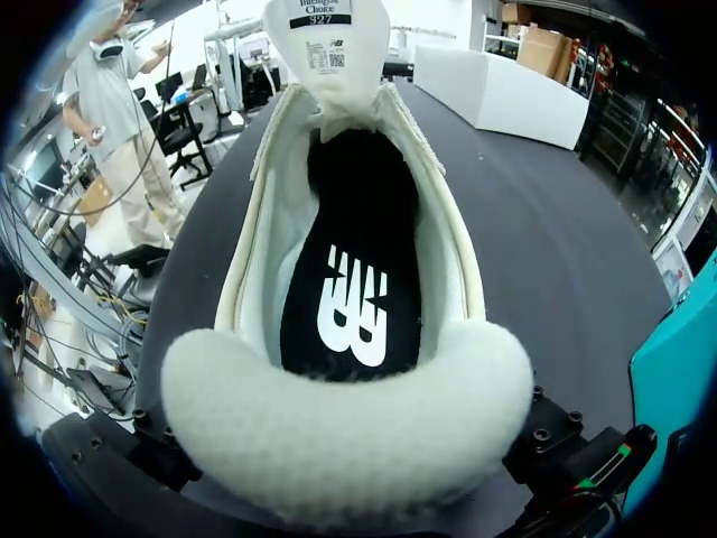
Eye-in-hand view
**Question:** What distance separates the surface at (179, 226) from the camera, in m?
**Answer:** Around 1.146m.

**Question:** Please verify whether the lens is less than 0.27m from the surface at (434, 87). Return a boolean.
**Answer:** False

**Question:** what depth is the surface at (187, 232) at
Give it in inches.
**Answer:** Approximately 7.4in.

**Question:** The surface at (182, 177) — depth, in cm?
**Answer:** 164.9cm, roughly.

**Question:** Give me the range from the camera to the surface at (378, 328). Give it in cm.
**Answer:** 9.5cm or so.

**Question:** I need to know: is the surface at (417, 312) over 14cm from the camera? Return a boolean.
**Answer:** False

